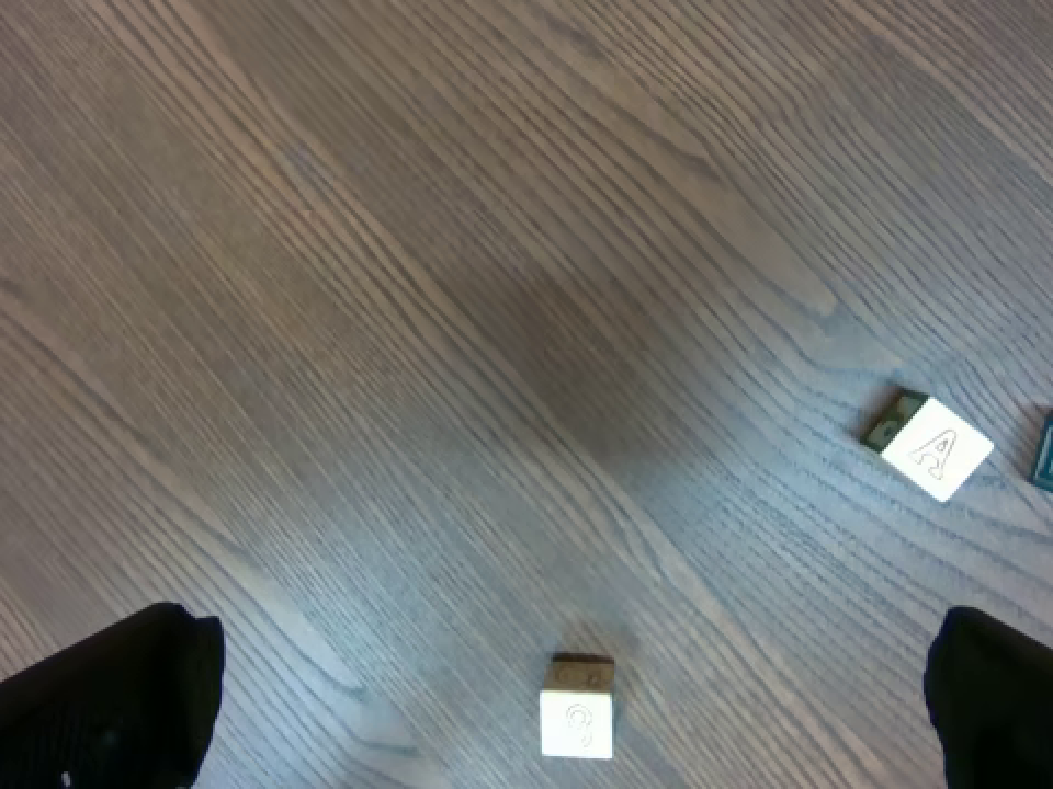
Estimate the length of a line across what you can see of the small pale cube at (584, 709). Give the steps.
Actual size ≈ 3.0 cm
Opposite edges: (540, 708), (610, 710)
Apparent size = √((610 - 540)² + (710 - 708)²) = 70 px
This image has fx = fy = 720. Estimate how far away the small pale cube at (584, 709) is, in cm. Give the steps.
Distance from the camera = focal length · actual size / apparent size = 720 · 3.0 / 70 = 30.9 cm
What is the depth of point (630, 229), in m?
0.31
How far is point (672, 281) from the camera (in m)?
0.31
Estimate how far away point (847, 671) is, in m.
0.32
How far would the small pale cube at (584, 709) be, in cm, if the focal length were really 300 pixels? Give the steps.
Distance from the camera = focal length · actual size / apparent size = 300 · 3.0 / 70 = 12.9 cm
